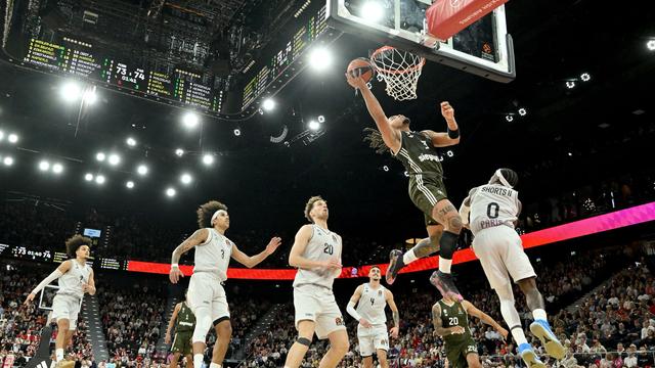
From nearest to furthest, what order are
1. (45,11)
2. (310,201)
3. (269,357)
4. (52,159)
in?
(310,201)
(45,11)
(269,357)
(52,159)

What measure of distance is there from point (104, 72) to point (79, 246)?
7547mm

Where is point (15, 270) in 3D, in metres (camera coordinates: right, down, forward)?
(-15.77, 4.38, 28.11)

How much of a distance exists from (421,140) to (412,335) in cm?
1631

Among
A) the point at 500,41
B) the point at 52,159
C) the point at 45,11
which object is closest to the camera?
the point at 500,41

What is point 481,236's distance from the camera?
17.8 ft

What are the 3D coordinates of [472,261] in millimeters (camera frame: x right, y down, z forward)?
(6032, 3219, 23141)

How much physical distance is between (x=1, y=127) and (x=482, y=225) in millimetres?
26546

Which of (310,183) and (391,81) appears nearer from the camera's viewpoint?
(391,81)

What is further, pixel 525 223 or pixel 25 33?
pixel 525 223

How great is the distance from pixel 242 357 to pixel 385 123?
77.2 feet

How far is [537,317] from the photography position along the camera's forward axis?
16.0 ft

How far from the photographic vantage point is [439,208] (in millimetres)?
5855

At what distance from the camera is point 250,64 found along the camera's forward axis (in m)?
16.9

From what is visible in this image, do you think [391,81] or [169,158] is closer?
[391,81]

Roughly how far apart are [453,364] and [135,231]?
2683 cm

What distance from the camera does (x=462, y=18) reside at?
23.5 feet

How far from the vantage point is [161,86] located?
1594 cm

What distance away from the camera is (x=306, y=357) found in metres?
23.1

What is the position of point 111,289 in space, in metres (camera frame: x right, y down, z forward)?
(-11.76, 5.75, 30.17)

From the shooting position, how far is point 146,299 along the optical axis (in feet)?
98.9

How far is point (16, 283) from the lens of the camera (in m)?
26.5

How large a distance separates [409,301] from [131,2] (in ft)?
58.8
